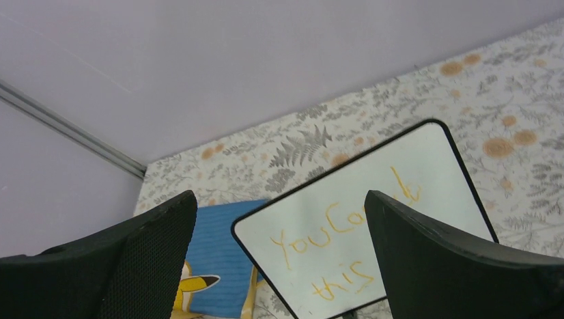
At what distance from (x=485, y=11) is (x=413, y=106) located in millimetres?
203

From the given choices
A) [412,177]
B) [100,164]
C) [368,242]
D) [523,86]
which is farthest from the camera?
[100,164]

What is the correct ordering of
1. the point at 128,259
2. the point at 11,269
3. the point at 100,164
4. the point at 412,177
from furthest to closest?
the point at 100,164, the point at 412,177, the point at 128,259, the point at 11,269

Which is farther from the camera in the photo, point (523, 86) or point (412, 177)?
point (523, 86)

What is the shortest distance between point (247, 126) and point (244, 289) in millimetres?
413

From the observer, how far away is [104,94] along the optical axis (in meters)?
0.680

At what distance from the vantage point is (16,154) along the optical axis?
2.137 ft

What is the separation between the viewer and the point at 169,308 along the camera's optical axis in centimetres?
11.7

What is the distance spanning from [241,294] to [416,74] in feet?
1.839

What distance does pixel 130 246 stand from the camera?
86 millimetres

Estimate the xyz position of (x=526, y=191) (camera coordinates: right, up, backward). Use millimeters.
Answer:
(356, -47, -422)

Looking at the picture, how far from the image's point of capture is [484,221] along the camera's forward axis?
1.190 ft

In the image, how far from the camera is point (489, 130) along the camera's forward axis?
1.616 ft

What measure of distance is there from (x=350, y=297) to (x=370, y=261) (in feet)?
0.220

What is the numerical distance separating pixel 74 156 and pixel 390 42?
80.9 centimetres

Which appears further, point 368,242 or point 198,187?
point 198,187

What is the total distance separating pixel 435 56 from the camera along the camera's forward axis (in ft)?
2.005

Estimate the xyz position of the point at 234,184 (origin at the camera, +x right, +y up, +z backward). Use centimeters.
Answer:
(-11.2, -5.8, -70.0)

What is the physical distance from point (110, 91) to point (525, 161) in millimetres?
815

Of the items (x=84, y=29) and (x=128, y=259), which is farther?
(x=84, y=29)

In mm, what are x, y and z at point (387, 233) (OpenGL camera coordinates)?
(43, -31, -121)

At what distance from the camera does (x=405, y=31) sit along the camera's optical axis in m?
0.563

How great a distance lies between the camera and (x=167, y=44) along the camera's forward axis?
57.8 cm
